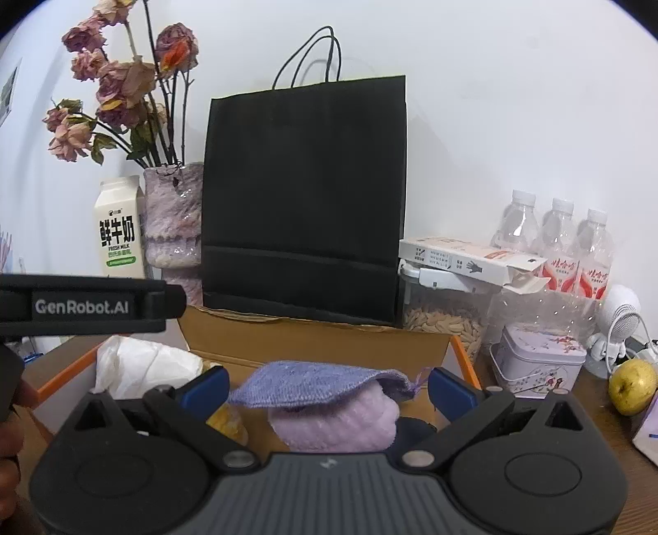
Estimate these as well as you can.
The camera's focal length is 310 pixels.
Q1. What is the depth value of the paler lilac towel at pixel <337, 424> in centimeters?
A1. 17.5 centimetres.

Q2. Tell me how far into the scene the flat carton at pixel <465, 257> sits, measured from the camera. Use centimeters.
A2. 28.2 centimetres.

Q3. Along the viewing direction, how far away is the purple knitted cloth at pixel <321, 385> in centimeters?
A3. 17.6 centimetres.

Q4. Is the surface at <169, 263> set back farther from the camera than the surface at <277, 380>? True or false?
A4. True.

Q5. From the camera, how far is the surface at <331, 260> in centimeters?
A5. 33.3 centimetres.

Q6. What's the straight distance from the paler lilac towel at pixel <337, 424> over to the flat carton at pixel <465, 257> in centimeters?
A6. 20.4 centimetres.

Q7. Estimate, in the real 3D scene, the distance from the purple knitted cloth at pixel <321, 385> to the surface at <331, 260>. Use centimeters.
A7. 18.2 centimetres.

